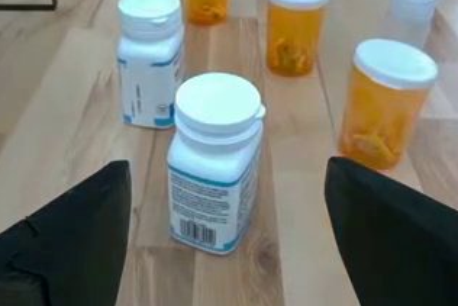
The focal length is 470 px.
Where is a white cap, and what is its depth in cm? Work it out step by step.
Pixel: (397, 65)
Edges: (355, 51), (435, 78)
Span in pixels = √((435 − 355)² + (78 − 51)²) = 84 px
Actual span ≈ 4.4 cm
Distance = focal length × actual span ÷ span in pixels = 470 × 4.4 ÷ 84 = 24.6 cm
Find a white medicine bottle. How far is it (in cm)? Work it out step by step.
Pixel: (406, 23)
Edges: (390, 8), (432, 20)
Span in pixels = √((432 − 390)² + (20 − 8)²) = 44 px
Actual span ≈ 3.1 cm
Distance = focal length × actual span ÷ span in pixels = 470 × 3.1 ÷ 44 = 33.1 cm
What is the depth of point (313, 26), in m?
0.348
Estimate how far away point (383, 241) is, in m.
0.081
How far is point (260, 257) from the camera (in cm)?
24.2
